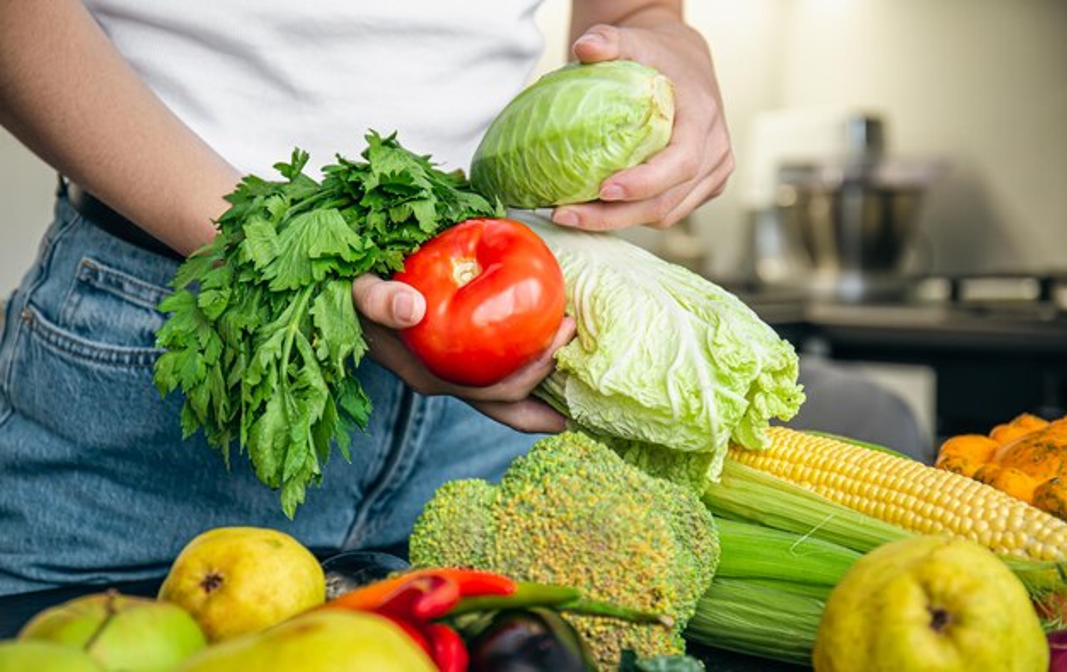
In this image, the depth of the red tomato is roughly 0.982 m.
Relative to the camera, pixel (34, 411) sits at a depth of 1.195 m.
The depth of the green corn husk at (793, 509) is 1.000 m.
Of the parsley bunch and the stainless steel bowl, the one with the larger depth is the stainless steel bowl.
Relative to the camera, the yellow pear at (244, 580) sits at a depth of 0.856 m.
The scene depth at pixel (244, 379) is 0.982 m.
Between pixel (33, 350) and pixel (733, 573), the more distant from the lens is pixel (33, 350).
